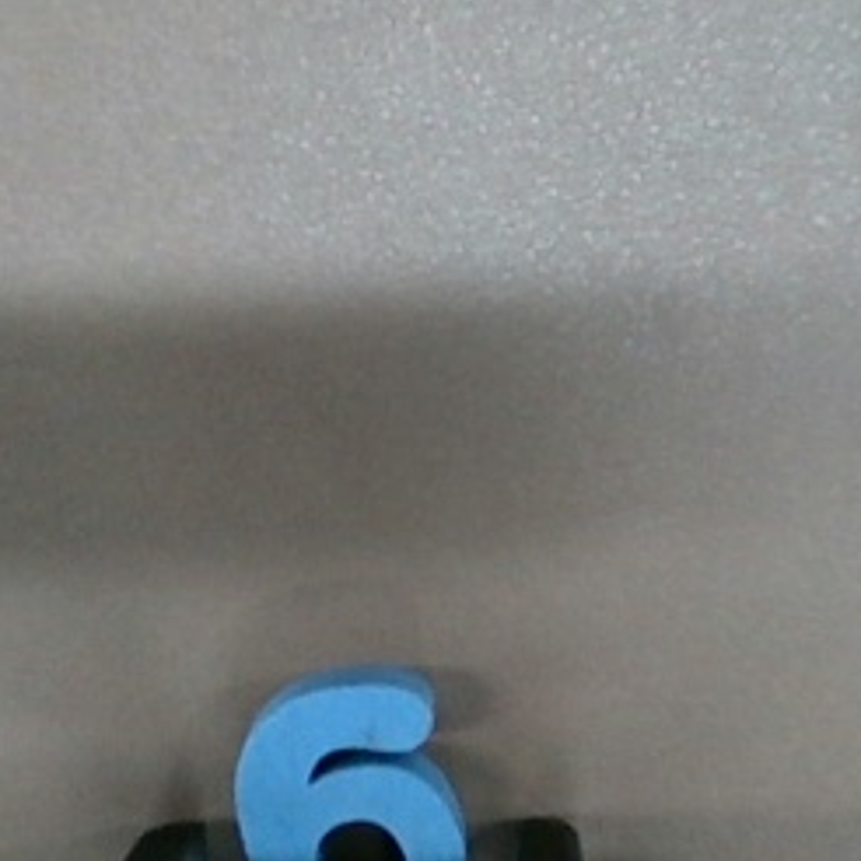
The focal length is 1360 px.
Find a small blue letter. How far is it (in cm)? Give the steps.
Location: (355, 831)
Edges: (245, 848), (456, 798)
Size in the image = √((456 - 245)² + (848 - 798)²) = 217 px
True size ≈ 2.3 cm
Depth = focal length × true size / size in the image = 1360 × 2.3 / 217 = 14.4 cm
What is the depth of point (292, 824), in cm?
14.5
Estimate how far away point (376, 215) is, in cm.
14.7
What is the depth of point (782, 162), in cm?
14.8
